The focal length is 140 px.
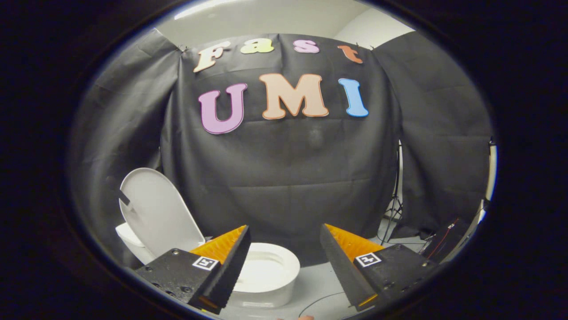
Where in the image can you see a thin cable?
(319, 299)

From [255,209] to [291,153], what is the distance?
0.341 meters

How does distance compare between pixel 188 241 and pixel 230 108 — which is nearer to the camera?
pixel 188 241

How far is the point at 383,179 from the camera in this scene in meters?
0.693

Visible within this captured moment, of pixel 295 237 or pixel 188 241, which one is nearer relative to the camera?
pixel 188 241

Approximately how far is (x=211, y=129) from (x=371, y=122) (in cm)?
83.8

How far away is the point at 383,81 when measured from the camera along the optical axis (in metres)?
0.654

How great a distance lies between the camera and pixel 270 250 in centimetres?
45.6

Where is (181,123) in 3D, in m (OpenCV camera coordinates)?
(-0.589, -0.253, 0.592)

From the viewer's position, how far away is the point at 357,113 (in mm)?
656

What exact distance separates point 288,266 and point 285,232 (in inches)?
10.75

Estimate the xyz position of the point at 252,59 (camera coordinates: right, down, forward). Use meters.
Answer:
(-0.213, -0.721, 0.609)

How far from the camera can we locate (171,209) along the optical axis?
419 mm

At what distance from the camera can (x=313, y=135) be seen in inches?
25.32

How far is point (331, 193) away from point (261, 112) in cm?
55.1

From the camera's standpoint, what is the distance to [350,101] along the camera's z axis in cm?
65.3

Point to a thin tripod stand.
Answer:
[394, 204]

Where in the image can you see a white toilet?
[270,278]

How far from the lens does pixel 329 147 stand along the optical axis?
0.650 meters
